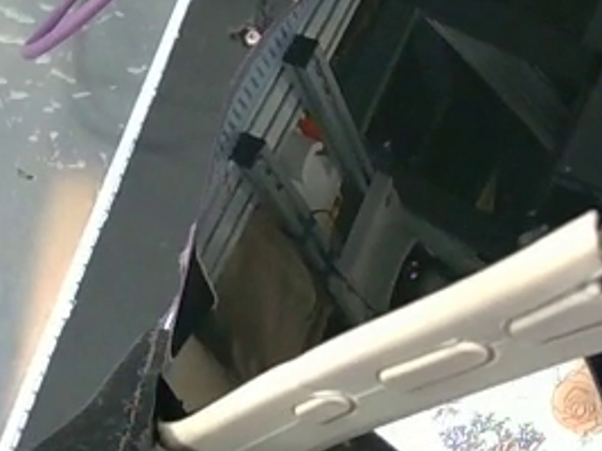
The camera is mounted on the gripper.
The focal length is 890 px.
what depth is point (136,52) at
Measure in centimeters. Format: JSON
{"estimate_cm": 51.3}
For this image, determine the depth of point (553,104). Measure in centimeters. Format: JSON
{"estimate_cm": 9.0}
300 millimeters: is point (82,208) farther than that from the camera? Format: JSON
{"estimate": true}
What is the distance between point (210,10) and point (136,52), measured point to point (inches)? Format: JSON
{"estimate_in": 2.0}
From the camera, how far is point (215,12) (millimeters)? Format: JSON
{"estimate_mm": 508}
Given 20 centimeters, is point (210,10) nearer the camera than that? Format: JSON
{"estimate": false}
